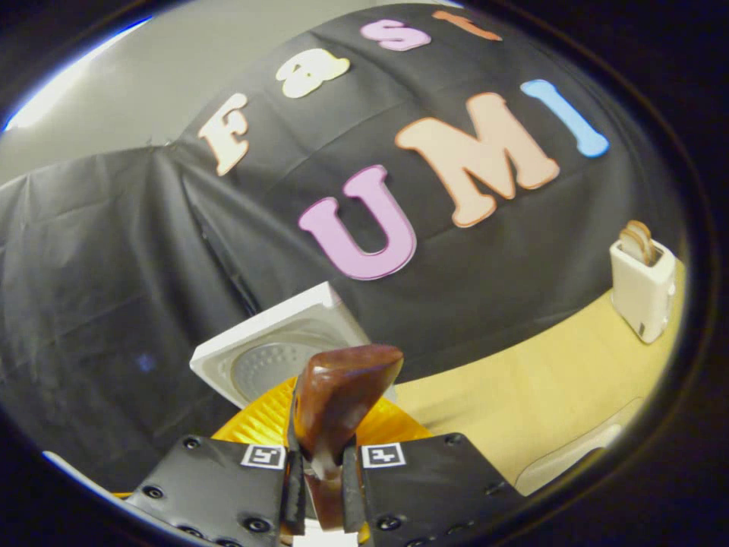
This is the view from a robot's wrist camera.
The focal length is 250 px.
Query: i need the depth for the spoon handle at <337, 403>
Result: 2.3 inches
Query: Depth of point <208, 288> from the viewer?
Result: 24.8 inches
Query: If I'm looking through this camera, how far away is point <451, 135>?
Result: 19.6 inches
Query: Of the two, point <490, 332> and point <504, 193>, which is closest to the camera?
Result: Point <504, 193>
